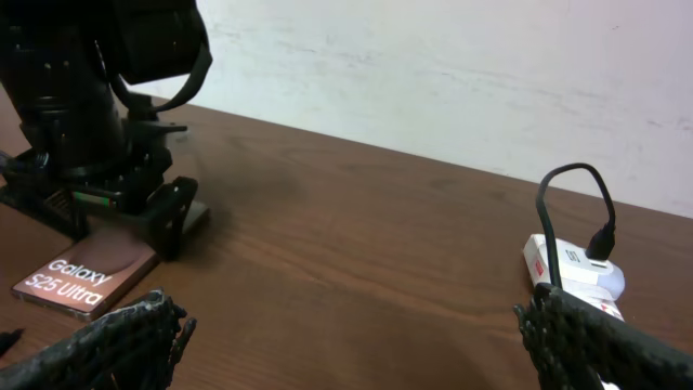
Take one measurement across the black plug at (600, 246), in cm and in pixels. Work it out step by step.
Physical size ≈ 3.3 cm
Endpoints: (594, 259), (611, 225)
Size in pixels = √((611 - 594)² + (259 - 225)²) = 38 px
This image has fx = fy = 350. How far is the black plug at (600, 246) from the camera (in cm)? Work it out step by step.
Distance from the camera = focal length · physical size / size in pixels = 350 · 3.3 / 38 = 30.4 cm
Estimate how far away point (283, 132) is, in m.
0.607
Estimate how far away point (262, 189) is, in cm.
44.6
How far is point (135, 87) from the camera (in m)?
0.676
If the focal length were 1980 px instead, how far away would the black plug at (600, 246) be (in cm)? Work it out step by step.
Distance from the camera = focal length · physical size / size in pixels = 1980 · 3.3 / 38 = 171.9 cm
